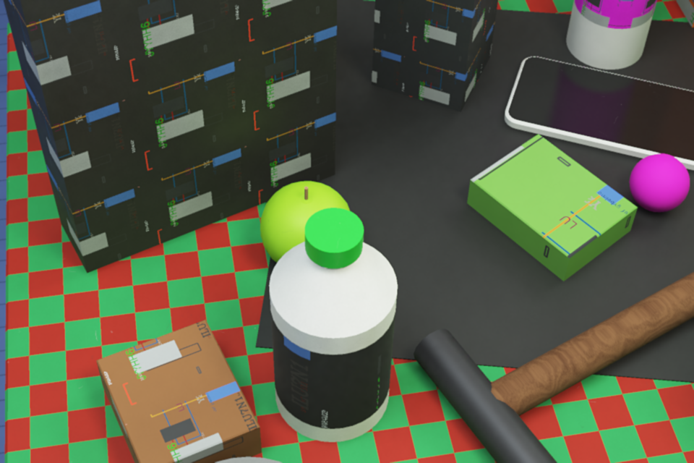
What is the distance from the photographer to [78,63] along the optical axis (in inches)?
25.57

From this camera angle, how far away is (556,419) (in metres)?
0.710

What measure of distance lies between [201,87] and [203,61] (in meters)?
0.020

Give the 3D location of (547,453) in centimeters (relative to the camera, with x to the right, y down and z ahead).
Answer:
(11.3, 12.5, 66.7)

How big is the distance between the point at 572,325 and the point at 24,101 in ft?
1.415

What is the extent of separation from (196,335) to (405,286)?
14.5cm

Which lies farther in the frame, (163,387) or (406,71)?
(406,71)

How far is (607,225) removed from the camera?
30.51 inches

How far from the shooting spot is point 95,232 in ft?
2.463

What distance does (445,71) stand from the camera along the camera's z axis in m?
0.854

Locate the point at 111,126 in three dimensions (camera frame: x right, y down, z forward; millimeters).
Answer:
(-138, -62, 694)

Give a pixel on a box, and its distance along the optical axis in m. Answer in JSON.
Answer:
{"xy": [551, 206], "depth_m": 0.785}

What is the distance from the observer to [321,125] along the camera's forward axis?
78.9 centimetres

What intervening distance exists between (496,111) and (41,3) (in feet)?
1.248

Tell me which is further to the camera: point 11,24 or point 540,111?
point 540,111

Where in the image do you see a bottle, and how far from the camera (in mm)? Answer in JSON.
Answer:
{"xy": [332, 329], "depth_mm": 615}

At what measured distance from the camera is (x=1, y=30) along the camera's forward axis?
72.71 inches

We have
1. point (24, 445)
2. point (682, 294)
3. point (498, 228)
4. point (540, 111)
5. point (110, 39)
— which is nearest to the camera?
point (110, 39)

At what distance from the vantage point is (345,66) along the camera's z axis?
0.908 metres
